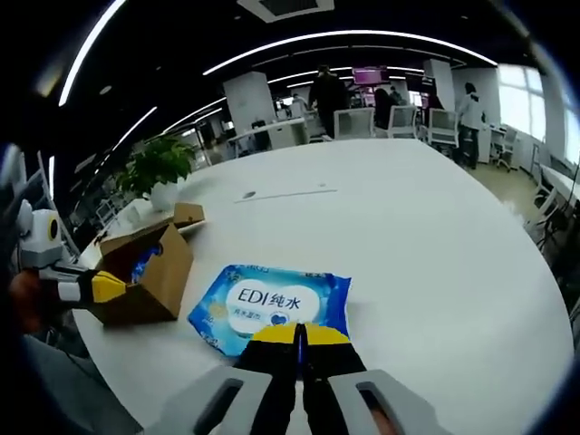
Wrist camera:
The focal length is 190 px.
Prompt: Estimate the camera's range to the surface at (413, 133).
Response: I'd say 201.3 cm.

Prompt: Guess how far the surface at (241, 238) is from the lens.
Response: Maybe 37.2 cm.

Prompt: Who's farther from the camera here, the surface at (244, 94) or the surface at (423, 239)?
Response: That would be the surface at (244, 94).

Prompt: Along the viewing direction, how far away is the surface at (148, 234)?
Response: The surface at (148, 234) sits about 30.4 cm away.

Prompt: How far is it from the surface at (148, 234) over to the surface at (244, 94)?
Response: That's roughly 576.0 cm.

